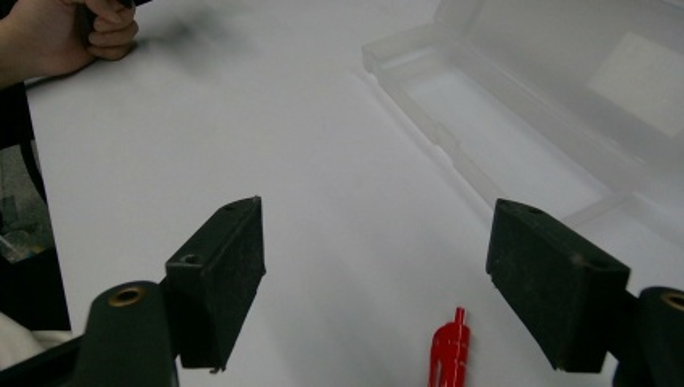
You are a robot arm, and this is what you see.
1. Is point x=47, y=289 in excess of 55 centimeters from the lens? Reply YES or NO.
NO
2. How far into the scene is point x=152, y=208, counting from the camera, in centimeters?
about 24.5 centimeters
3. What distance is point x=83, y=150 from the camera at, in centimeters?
about 29.2 centimeters
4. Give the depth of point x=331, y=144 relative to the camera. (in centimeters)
about 26.2 centimeters
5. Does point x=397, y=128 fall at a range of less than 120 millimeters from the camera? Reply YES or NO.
NO
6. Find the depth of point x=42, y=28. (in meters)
about 0.329 meters
